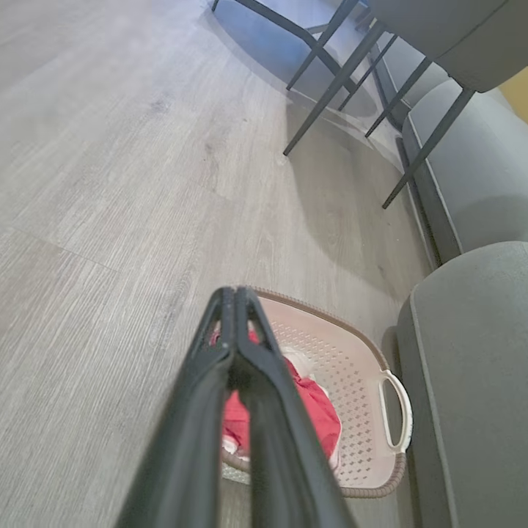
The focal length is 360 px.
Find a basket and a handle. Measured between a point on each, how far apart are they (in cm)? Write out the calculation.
Basket: pixel (345, 356), depth ~ 56.9 cm
Handle: pixel (400, 446), depth ~ 45.0 cm
Difference in the image plane ~ 9.1 cm
Depth difference = 56.9 - 45.0 = 11.9 cm
Total distance = sqrt(difference in the image plane**2 + depth difference**2) = sqrt(9.1**2 + 11.9**2) = 15.0 cm
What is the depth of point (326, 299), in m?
0.793
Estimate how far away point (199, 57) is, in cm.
122.4
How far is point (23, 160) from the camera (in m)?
0.651
